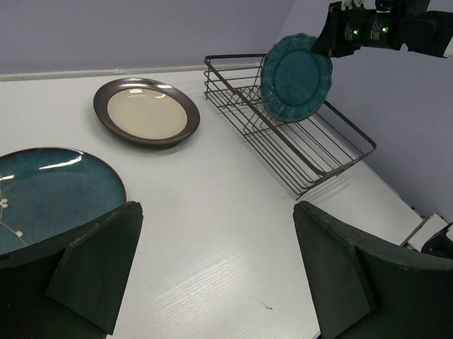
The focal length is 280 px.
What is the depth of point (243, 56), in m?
0.744
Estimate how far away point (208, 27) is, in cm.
77.3
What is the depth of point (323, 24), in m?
0.828
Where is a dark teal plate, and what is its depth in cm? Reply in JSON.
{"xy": [296, 75], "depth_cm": 68.8}
